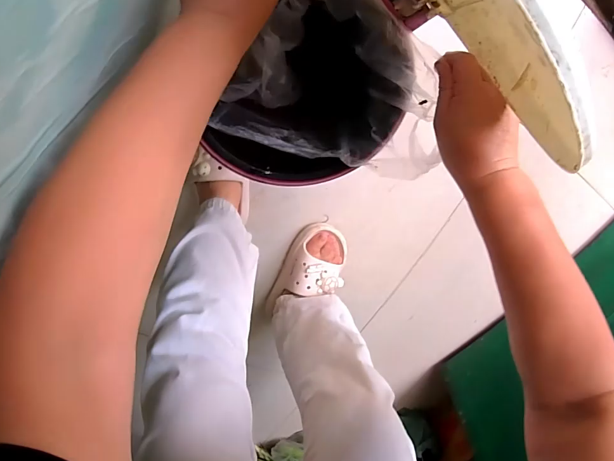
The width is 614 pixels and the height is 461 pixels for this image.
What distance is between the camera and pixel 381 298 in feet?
2.653

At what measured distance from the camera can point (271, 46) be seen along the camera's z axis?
264 millimetres

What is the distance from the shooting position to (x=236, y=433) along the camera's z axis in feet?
1.123

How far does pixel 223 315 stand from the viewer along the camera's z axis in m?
0.437

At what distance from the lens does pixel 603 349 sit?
0.668 feet

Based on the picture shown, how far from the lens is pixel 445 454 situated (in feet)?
3.208

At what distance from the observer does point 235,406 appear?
1.178 feet

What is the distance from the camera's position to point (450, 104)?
28.6cm

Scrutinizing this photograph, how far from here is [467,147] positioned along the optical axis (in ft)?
0.908
